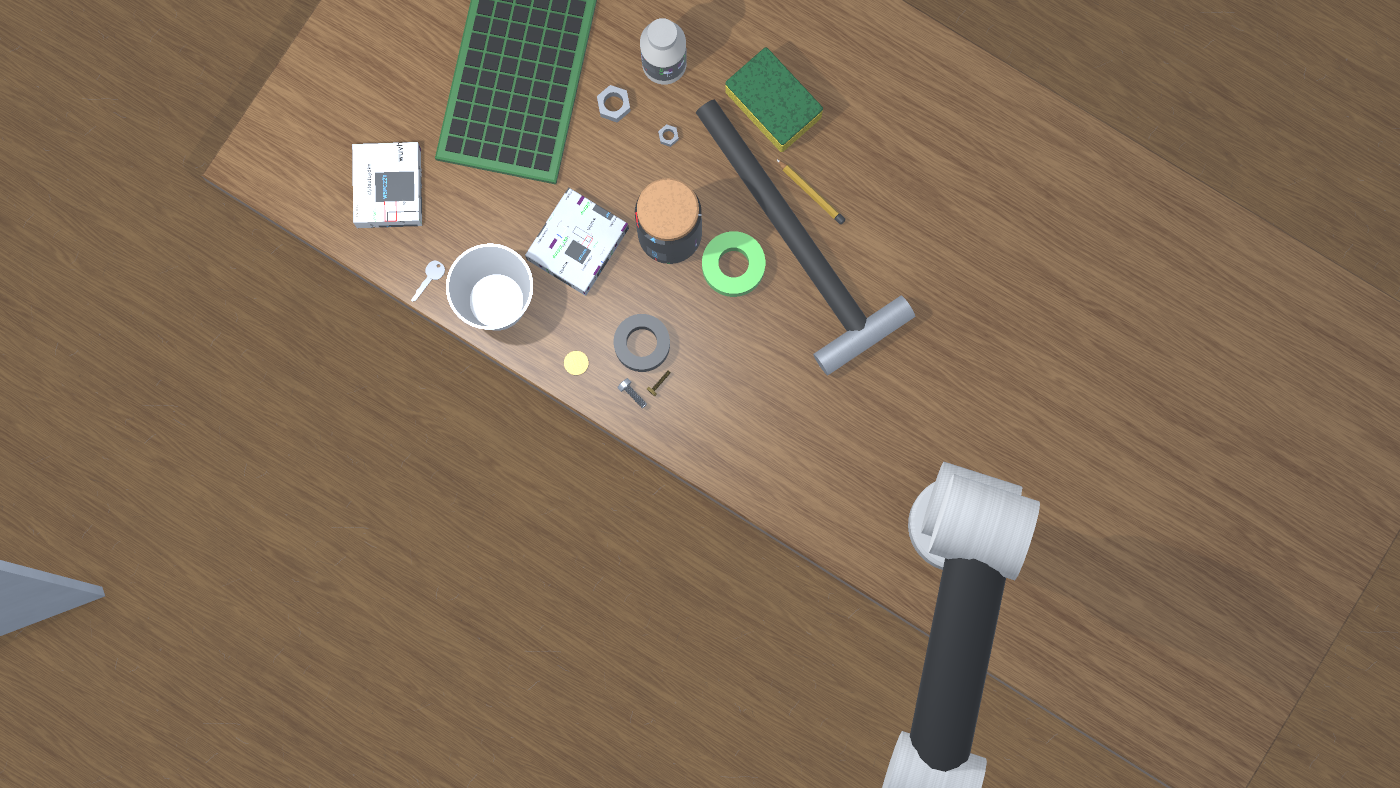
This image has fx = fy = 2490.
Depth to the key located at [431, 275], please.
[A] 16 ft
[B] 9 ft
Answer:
B
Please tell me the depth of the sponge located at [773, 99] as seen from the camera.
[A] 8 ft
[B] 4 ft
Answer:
A
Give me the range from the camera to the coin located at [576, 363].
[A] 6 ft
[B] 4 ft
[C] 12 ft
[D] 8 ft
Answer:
D
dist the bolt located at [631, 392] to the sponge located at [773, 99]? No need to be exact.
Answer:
1 ft
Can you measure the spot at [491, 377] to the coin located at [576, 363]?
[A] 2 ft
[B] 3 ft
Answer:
B
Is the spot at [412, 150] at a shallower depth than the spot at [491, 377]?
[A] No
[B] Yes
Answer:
B
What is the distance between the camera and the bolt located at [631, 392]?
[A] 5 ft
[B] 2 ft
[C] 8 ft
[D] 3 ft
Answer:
C
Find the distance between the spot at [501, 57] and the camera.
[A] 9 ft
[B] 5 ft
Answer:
A
